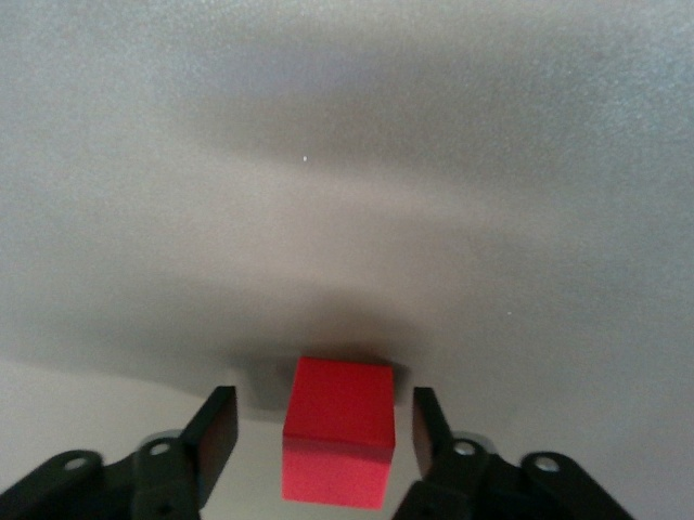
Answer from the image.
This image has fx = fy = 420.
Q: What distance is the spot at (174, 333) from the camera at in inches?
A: 5.9in
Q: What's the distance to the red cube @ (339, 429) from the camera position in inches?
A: 4.9in
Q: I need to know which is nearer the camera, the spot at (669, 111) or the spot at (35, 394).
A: the spot at (669, 111)
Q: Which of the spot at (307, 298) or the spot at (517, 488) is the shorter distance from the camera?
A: the spot at (517, 488)
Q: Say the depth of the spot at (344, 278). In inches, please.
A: 5.4in
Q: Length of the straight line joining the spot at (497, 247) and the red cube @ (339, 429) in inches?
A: 2.9in
